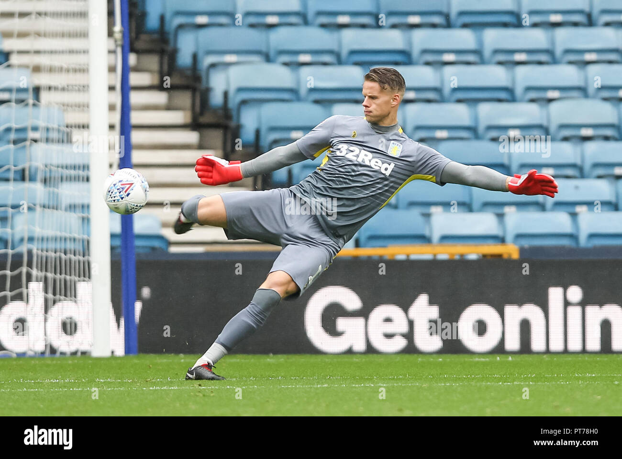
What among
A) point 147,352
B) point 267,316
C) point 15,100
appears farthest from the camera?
point 15,100

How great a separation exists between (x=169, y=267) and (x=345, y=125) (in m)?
3.00

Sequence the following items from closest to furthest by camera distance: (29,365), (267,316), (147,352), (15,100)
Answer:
(267,316) → (29,365) → (147,352) → (15,100)

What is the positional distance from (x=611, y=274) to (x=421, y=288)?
1.65 m

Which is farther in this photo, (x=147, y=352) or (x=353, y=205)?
(x=147, y=352)

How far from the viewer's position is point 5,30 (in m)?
11.7

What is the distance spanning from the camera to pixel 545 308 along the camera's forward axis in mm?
7996

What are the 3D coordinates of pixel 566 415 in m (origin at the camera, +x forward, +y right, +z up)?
(3.70, 1.02, -0.75)

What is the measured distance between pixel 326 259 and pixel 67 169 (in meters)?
3.95

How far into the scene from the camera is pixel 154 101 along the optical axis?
11414mm

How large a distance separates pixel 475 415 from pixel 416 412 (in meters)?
0.24

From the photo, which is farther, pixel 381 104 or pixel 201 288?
pixel 201 288

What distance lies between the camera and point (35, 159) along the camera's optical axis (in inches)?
376

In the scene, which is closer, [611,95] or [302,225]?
[302,225]

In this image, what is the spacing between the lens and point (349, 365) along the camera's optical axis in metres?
6.84

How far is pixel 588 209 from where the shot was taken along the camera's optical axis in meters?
10.3

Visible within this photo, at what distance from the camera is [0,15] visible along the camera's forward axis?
11742 millimetres

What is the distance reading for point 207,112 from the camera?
36.4ft

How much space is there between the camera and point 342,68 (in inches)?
442

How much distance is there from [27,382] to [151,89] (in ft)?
21.8

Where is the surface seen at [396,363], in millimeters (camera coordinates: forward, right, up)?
(7031, 652, -1020)

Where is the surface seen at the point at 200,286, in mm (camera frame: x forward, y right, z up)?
(8031, -965, -498)

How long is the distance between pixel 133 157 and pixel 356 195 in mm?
5839
